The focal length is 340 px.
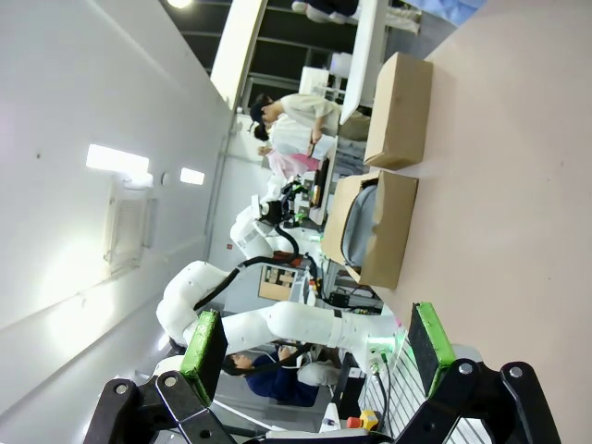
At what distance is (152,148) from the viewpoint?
10.188 feet

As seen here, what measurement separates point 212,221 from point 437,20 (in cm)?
471.1

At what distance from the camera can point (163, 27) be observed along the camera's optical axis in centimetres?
264.4

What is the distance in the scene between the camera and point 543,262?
0.275 m

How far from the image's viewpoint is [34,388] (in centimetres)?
161.0

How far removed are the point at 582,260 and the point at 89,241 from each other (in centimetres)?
274.9

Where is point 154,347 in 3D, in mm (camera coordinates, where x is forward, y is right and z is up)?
(3958, -1858, -1558)

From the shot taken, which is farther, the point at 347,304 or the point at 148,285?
the point at 148,285

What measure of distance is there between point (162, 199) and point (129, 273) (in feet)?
3.183

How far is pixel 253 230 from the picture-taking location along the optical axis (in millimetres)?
1162

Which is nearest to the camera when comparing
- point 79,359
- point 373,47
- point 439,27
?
point 373,47

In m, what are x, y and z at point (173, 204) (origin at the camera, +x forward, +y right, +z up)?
(3.977, -1.516, 0.288)

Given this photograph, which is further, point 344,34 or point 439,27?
point 344,34

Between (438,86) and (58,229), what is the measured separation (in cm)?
228.5

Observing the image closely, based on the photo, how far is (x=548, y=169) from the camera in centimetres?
28.4

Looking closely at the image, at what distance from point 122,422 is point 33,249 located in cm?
220.0

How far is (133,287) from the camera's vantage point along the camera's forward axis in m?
3.138

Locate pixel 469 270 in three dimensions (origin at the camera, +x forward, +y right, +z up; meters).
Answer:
(0.421, 0.239, -0.058)

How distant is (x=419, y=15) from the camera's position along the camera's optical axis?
333.4 centimetres

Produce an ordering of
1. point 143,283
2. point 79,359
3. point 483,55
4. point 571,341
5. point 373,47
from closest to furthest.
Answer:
point 571,341, point 483,55, point 373,47, point 79,359, point 143,283

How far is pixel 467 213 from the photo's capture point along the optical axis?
45.6 centimetres

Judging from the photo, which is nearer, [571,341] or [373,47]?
[571,341]

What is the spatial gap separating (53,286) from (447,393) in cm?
246.6
